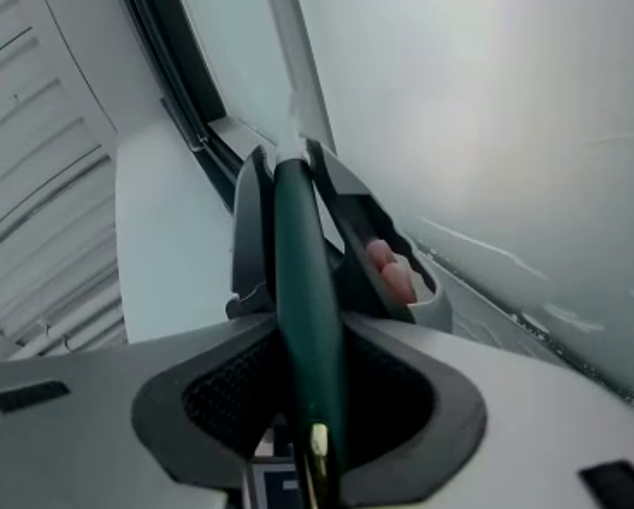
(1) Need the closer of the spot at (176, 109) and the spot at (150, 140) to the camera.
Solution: the spot at (176, 109)
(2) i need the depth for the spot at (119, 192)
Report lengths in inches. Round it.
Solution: around 24 inches
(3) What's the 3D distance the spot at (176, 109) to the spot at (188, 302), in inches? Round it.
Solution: around 15 inches
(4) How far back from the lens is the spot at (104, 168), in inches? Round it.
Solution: around 48 inches
